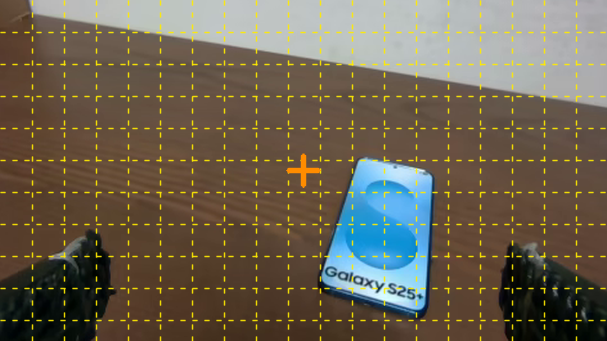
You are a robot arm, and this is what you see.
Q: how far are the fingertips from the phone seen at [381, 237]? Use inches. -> 9.4 inches in a straight line.
